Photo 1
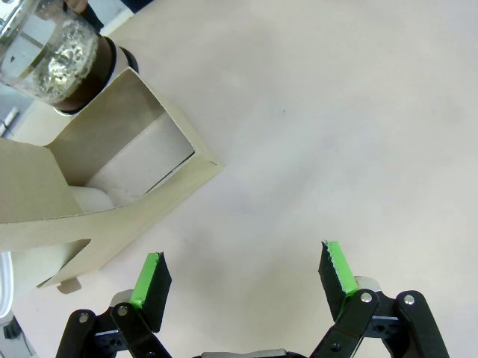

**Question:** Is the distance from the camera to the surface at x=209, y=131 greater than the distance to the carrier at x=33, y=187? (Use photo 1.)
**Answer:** yes

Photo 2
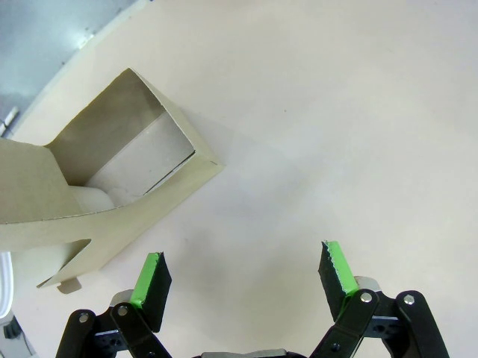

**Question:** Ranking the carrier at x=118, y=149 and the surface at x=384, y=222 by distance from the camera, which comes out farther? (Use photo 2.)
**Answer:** carrier at x=118, y=149

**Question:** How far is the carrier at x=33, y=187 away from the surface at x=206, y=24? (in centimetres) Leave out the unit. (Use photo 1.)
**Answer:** 24.0

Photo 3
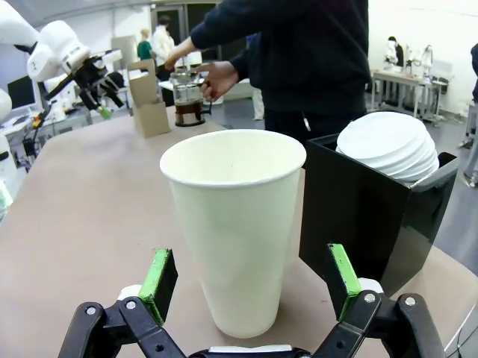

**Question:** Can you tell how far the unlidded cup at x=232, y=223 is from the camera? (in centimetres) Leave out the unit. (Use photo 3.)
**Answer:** 14.1

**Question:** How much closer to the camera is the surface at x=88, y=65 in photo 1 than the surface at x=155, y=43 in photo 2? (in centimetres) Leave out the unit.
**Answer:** 7.4

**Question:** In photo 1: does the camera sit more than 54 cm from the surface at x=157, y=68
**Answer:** no

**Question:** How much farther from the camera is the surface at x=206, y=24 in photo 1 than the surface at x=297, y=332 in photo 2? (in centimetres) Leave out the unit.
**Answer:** 3.7

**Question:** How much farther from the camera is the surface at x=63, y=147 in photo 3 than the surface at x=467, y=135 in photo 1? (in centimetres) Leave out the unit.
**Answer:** 56.5

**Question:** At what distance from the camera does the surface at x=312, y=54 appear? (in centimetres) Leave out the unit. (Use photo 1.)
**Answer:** 24.3

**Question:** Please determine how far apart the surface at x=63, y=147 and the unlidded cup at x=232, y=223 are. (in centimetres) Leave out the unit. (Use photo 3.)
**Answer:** 87.9

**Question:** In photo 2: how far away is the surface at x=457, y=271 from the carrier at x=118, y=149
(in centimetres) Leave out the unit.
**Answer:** 37.8

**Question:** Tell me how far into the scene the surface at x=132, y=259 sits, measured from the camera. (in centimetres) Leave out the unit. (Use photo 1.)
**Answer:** 25.3

